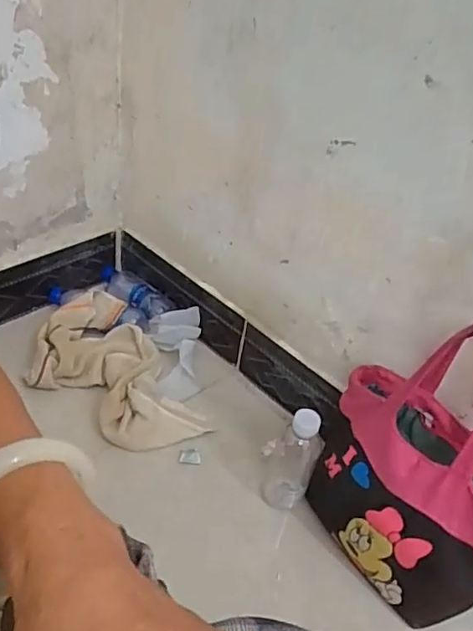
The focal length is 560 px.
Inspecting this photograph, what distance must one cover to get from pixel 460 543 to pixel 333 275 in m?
0.346

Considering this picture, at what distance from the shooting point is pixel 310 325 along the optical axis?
32.32 inches

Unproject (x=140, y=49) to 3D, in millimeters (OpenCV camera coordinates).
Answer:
(-137, -375, 797)

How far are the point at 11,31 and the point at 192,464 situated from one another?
63.9 centimetres

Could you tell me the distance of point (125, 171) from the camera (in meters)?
0.957

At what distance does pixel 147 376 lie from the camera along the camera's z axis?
86.5 centimetres

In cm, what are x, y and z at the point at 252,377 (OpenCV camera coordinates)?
(2.5, 10.5, 93.8)

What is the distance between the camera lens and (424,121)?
0.624m

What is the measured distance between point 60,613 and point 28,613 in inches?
0.52

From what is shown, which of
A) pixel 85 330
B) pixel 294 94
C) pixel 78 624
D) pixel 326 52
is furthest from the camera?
pixel 85 330

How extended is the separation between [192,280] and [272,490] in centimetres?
37.4

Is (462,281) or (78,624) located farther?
(462,281)

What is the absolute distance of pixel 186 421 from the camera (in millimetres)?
852

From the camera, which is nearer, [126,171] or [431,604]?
[431,604]

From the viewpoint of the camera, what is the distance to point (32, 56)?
2.495 ft

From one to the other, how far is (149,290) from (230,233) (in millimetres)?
229

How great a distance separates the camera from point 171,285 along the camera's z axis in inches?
39.41

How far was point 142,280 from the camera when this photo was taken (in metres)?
1.036

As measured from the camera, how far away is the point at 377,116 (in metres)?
0.660

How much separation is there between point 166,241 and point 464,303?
0.516 metres

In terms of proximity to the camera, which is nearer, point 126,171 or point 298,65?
point 298,65

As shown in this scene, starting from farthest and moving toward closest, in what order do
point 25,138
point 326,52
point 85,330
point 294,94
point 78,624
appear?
1. point 85,330
2. point 25,138
3. point 294,94
4. point 326,52
5. point 78,624

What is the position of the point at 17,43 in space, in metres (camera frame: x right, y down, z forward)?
(-0.292, -0.362, 0.740)
